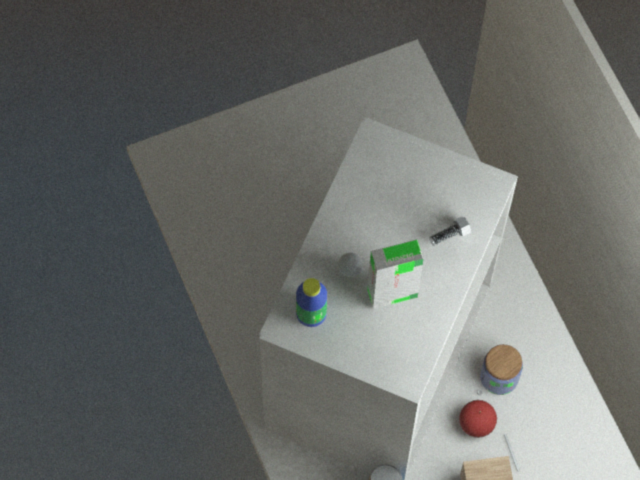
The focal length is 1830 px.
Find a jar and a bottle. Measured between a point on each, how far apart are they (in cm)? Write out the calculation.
Jar: at (501, 369), depth ≈ 367.3 cm
Bottle: at (311, 303), depth ≈ 317.3 cm
Difference across the image ≈ 40.9 cm
Depth difference = 367.3 − 317.3 = 50.0 cm
Total distance = √(difference across the image² + depth difference²) = √(40.9² + 50.0²) = 64.6 cm
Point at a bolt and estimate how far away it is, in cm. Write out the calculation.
Location: (451, 231)
Edge pixels: (430, 242), (468, 223)
Size in pixels = √((468 − 430)² + (242 − 223)²) = 42 px
True size ≈ 7.8 cm
Distance from the camera = focal length × true size ÷ size in pixels = 1830 × 7.8 ÷ 42 = 339.9 cm
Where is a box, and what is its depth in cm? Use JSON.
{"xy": [394, 274], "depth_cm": 315.3}
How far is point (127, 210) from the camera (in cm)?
496.0
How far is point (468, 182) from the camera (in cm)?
338.1
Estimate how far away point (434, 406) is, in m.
3.73
